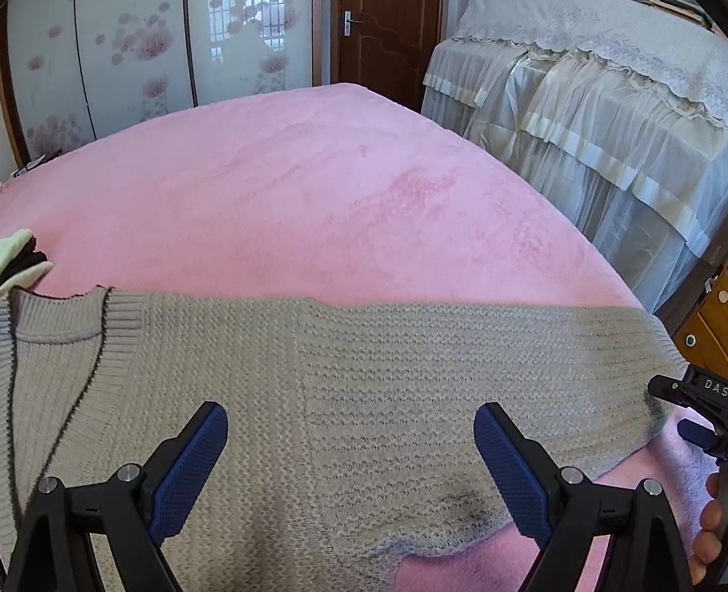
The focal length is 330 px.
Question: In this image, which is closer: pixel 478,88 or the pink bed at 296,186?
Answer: The pink bed at 296,186

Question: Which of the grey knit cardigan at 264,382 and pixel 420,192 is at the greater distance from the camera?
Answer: Pixel 420,192

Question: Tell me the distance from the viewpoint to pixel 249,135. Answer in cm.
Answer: 62.9 cm

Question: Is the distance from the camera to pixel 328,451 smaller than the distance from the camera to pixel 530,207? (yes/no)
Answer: Yes

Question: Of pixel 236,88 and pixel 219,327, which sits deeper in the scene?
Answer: Pixel 236,88

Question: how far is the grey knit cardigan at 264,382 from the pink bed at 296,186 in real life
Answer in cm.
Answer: 29.7 cm

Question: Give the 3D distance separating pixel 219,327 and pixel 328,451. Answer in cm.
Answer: 12.6 cm

